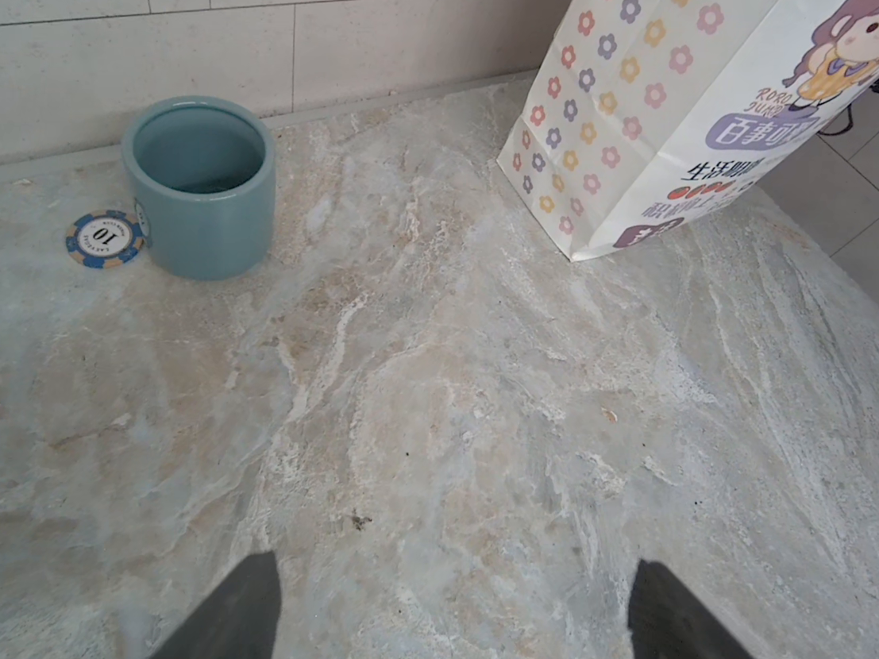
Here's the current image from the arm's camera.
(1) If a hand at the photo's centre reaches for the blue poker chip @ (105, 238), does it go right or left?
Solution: Left.
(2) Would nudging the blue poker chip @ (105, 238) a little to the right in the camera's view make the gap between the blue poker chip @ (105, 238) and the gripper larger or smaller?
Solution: Smaller.
